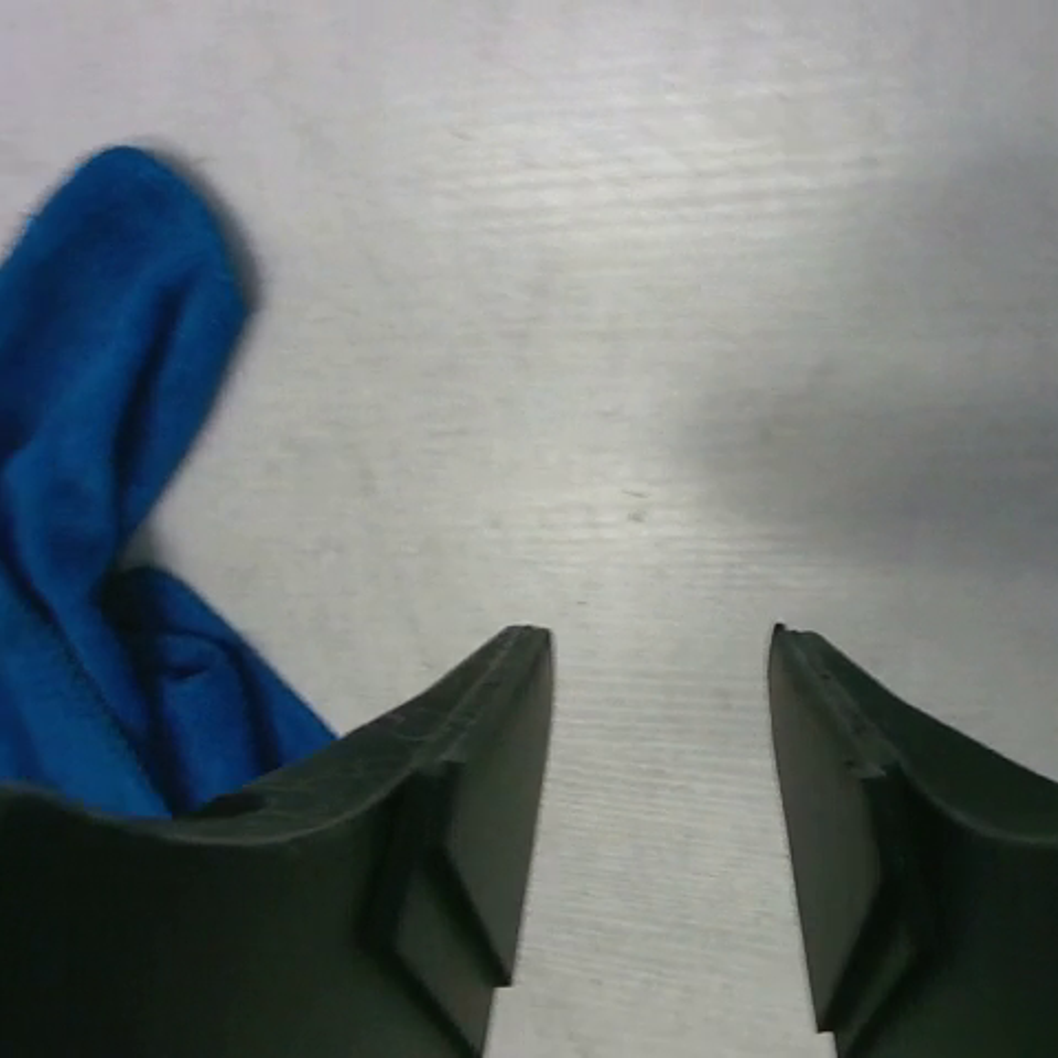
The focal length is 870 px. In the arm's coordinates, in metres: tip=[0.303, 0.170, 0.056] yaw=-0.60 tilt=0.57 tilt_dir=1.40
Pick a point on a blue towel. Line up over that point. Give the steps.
Blue towel: at (109, 693)
Spot straight below the gripper: (709, 528)
Gap right in the image ≈ -0.165 m
Gap up in the image ≈ -0.057 m
Image right, in the arm's axes = (cos(yaw), sin(yaw)) = (cos(-0.60), sin(-0.60)) = (0.825, -0.565)
Image up, in the arm's axes = (-sin(yaw), cos(yaw)) = (0.565, 0.825)
Move = gap right × image right + gap up × image up = -0.165 × (0.825, -0.565) + (-0.057) × (0.565, 0.825) = (-0.168, 0.046) m
New position = tip + move = (0.303, 0.170) + (-0.168, 0.046) = (0.135, 0.216) m
Distance to move = √((-0.168)² + 0.046²) = 0.174 m
Lined up already (within 0.02 m)? 0.174 ≥ 0.02, so no
